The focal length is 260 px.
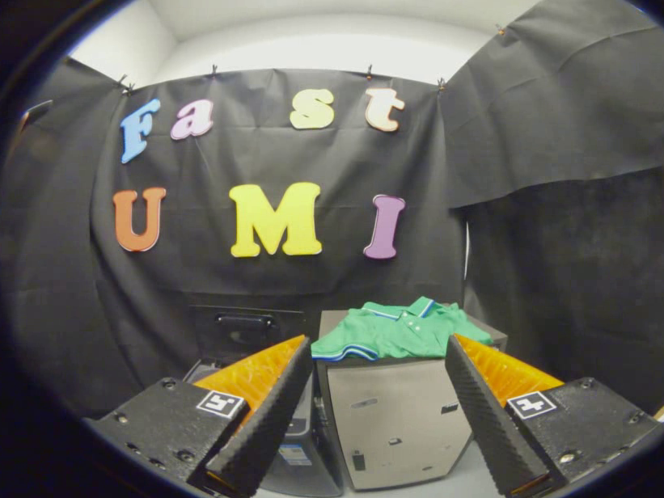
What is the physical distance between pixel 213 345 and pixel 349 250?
660mm

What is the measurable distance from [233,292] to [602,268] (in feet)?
4.022

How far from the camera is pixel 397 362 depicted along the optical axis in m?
0.344

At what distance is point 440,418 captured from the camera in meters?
0.313

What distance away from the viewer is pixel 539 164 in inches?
17.02

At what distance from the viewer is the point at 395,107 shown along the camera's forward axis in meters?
0.993

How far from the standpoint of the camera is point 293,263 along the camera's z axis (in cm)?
103.1

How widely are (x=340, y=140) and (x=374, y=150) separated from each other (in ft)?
0.495

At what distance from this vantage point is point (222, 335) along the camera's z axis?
0.705 m

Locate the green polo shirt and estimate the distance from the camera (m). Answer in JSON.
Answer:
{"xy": [397, 332], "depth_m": 0.475}

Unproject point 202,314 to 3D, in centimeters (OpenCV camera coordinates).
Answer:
(-40.2, 22.7, 69.5)

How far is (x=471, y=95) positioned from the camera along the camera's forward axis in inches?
26.25

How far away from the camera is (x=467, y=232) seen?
926 millimetres

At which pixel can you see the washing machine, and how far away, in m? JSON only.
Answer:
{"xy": [248, 332], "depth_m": 0.698}

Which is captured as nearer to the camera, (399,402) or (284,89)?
(399,402)

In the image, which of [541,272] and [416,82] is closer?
[541,272]

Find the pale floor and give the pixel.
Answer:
(449, 497)

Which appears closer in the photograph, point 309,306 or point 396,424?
point 396,424

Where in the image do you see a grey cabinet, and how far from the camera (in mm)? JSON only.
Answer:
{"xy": [393, 421], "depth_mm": 312}

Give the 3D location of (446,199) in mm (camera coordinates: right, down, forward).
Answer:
(459, -232, 963)

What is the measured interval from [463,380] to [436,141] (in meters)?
1.129
